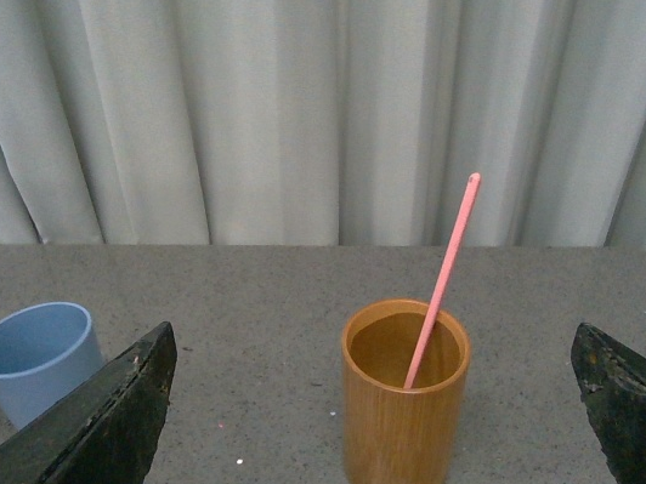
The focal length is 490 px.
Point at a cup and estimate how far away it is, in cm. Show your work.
Location: (398, 432)
Endpoints: (344, 405), (459, 405)
Size in the image = 459 − 344 = 115 px
Actual size ≈ 7.1 cm
Distance = focal length × actual size ÷ size in the image = 490 × 7.1 ÷ 115 = 30.3 cm
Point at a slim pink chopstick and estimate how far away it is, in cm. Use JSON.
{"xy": [474, 181], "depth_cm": 27.9}
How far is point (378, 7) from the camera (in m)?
0.51
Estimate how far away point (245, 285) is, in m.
0.56
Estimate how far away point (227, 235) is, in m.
0.65
